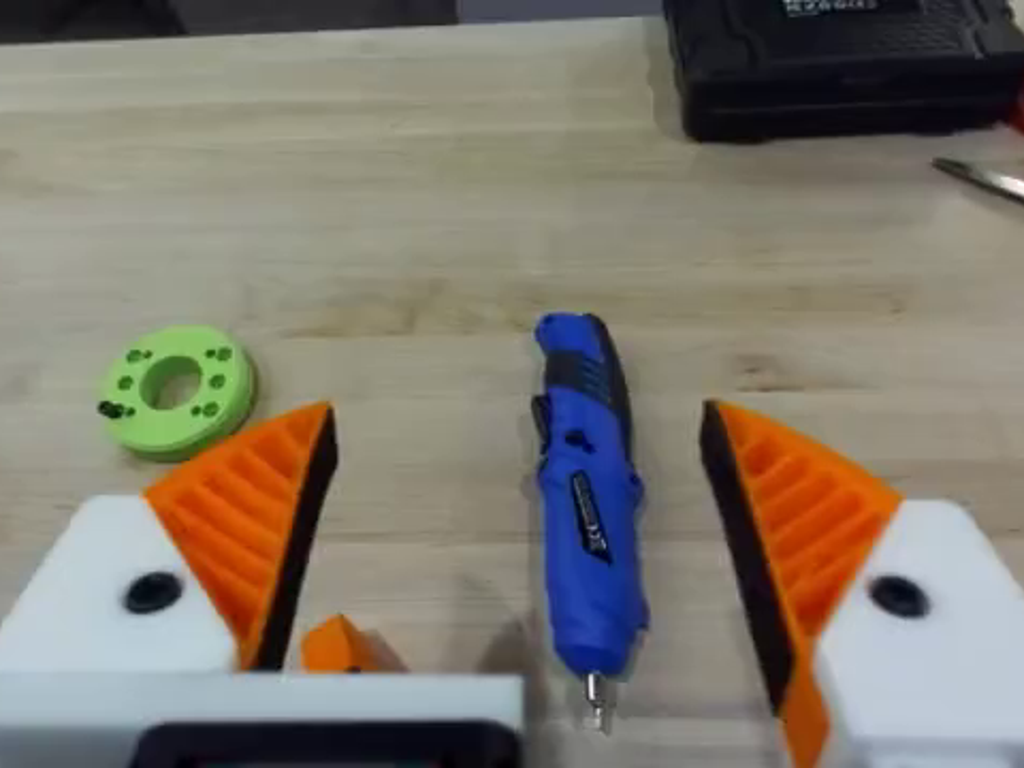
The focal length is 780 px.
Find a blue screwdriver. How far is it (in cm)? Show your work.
Pixel: (589, 478)
Opposite edges: (577, 314), (609, 727)
Apparent size = √((609 − 577)² + (727 − 314)²) = 414 px
Actual size ≈ 22.2 cm
Depth = focal length × actual size / apparent size = 780 × 22.2 / 414 = 41.8 cm
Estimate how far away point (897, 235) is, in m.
0.518
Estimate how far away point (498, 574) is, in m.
0.422
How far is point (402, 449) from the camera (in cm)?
46.3
